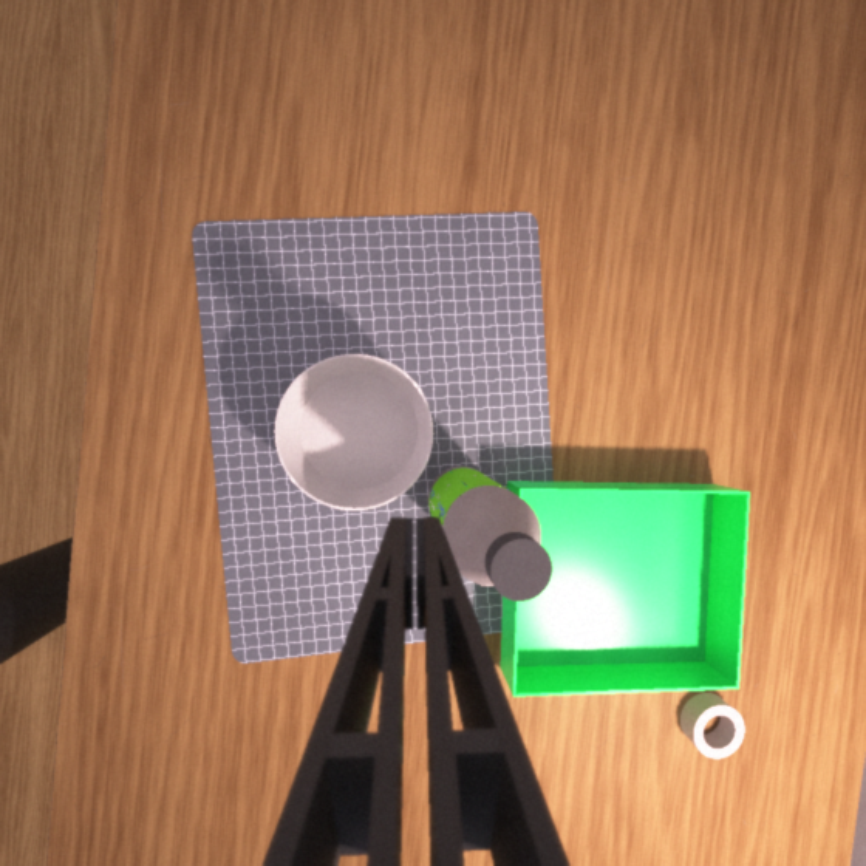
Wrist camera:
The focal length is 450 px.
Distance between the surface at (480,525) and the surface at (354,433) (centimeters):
16.8
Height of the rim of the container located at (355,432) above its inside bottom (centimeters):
4.9
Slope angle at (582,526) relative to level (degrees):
0
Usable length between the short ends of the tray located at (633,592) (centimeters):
19.2
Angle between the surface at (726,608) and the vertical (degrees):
0
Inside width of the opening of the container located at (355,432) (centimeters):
11.1
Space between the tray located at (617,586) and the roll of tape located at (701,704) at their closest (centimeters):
3.0
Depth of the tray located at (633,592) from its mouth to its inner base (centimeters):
3.9
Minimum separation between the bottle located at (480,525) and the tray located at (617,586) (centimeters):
1.2
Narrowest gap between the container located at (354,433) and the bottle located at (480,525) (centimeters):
1.9
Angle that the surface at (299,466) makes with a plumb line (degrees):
9
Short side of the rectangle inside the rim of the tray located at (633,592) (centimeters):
16.4
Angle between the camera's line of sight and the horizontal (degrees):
84
